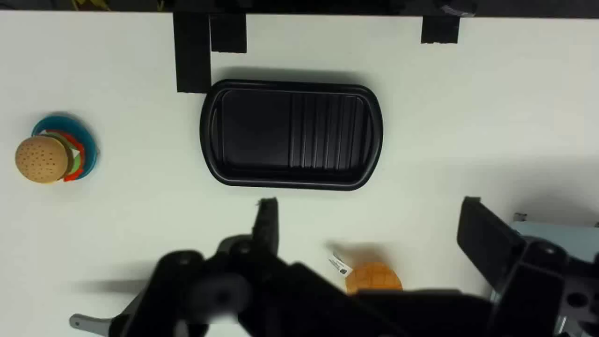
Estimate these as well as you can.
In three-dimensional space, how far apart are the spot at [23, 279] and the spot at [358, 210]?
Somewhere around 59.5cm.
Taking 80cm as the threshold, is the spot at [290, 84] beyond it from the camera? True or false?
False.
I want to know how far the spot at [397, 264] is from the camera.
The camera is 57.7cm from the spot at [397, 264].
